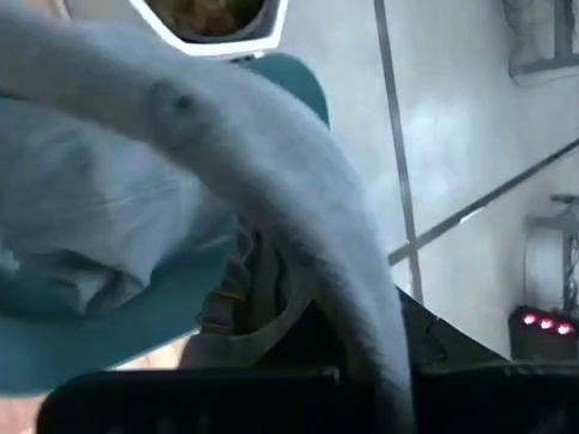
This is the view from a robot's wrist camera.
I'm trying to tell which is farther from the camera, the spot at pixel (126, 197) or the spot at pixel (504, 251). Answer in JSON.

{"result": "spot at pixel (504, 251)"}

Please report the distance between the lens and the spot at pixel (340, 283). Give it in meters. Answer in JSON.

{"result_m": 0.072}

Is the spot at pixel (332, 323) more distant from the camera than 0.052 m? Answer in JSON.

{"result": true}

Need depth of the spot at pixel (503, 48) from the camera. Give it in meters. Answer in JSON.

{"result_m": 2.394}

